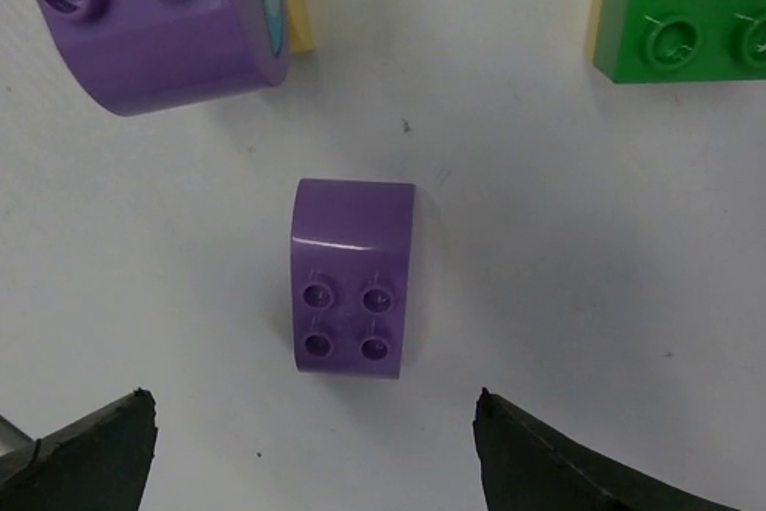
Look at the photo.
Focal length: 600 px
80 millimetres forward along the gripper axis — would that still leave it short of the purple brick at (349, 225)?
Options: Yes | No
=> No
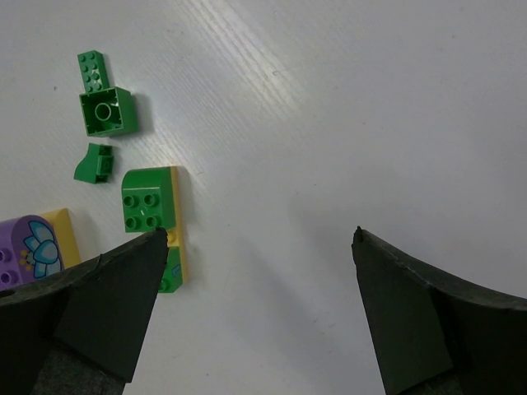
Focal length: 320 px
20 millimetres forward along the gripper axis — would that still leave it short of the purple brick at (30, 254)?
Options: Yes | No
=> Yes
